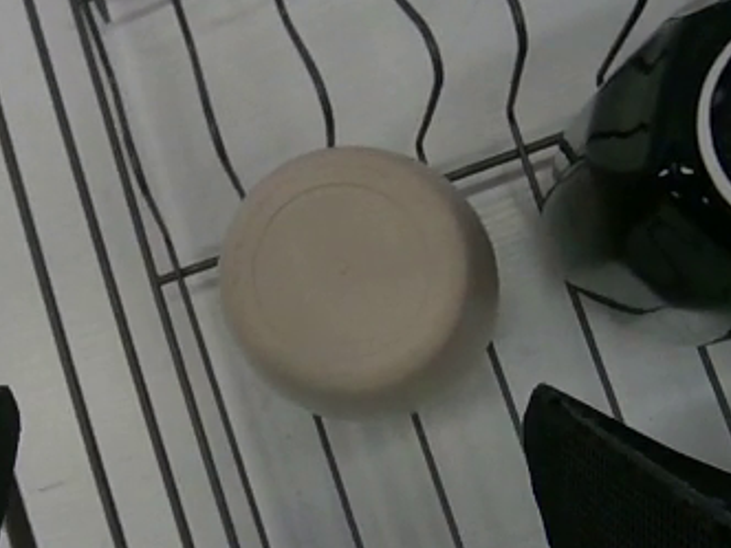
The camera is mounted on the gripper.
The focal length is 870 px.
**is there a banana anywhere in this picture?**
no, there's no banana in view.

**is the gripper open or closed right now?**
the gripper is open, with its fingers spread apart.

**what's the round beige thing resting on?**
a wire rack

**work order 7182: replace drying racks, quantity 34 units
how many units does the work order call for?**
it calls for 34 units.

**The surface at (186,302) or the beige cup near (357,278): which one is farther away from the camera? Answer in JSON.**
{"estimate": "surface at (186,302)"}

